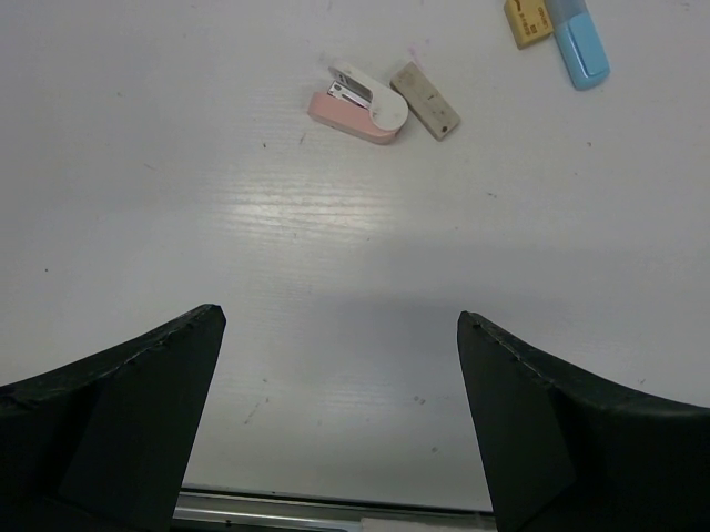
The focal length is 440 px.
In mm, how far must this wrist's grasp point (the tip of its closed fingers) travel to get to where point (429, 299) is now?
182

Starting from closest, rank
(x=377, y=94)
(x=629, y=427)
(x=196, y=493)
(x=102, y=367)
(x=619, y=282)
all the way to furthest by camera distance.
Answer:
(x=629, y=427) → (x=102, y=367) → (x=377, y=94) → (x=619, y=282) → (x=196, y=493)

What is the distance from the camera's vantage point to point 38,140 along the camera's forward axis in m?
0.325

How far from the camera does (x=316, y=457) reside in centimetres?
33.3

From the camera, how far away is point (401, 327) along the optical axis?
323 millimetres

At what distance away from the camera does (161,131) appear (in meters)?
0.320

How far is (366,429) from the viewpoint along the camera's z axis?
33.0 centimetres

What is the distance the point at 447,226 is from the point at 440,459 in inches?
6.92

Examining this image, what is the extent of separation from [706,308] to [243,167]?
351 millimetres

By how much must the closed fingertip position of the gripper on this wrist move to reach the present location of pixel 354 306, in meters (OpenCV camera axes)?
(0.006, 0.010, 0.174)

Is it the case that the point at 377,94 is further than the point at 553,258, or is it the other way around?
the point at 553,258

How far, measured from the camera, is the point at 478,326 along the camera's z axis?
4.94 inches

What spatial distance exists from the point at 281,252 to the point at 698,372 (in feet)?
1.045

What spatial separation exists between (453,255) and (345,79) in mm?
144

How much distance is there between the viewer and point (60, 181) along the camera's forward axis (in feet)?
1.070

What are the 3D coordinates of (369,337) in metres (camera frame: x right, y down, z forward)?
(0.011, 0.050, 0.324)

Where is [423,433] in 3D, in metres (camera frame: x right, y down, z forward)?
(0.052, 0.124, 0.328)

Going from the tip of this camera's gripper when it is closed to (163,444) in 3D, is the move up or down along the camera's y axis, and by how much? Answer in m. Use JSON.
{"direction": "down", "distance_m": 0.027}

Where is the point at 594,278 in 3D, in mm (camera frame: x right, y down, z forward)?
(173, 6, 314)

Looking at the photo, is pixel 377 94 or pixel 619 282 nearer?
pixel 377 94

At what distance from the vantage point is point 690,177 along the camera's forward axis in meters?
0.306

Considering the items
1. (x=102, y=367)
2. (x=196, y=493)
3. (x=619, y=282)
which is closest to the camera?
(x=102, y=367)

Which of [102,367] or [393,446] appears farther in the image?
[393,446]

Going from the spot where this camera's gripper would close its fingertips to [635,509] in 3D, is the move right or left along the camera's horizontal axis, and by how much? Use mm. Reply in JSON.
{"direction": "right", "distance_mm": 45}

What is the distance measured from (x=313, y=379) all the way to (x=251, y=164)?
0.546 feet

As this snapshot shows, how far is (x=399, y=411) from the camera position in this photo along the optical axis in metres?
0.327

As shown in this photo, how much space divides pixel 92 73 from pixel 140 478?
0.329m
